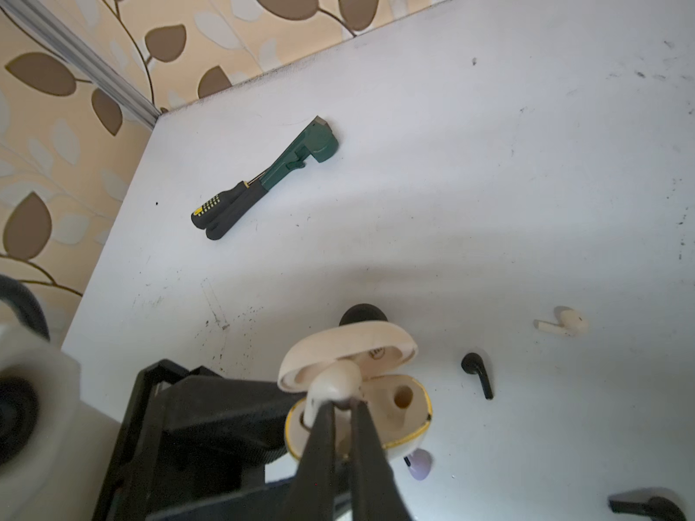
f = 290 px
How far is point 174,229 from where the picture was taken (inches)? 18.4 in.
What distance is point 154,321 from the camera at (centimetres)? 40.6 cm.
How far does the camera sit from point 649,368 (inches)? 8.0 in.
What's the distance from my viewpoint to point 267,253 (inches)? 14.6 in.
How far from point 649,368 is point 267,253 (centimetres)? 35.7 cm.
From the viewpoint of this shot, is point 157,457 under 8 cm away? No.
